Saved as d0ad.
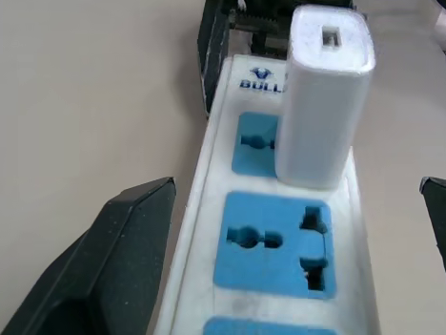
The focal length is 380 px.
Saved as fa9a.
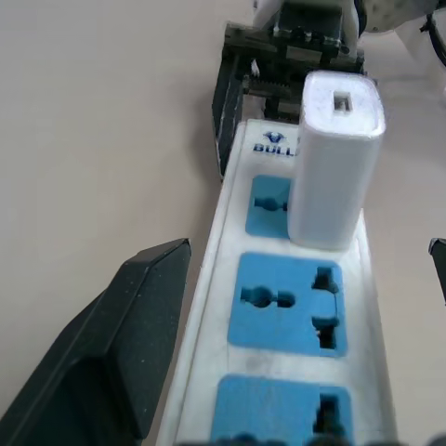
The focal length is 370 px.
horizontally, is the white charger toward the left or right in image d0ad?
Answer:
right
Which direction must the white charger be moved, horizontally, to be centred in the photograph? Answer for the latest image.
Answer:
left
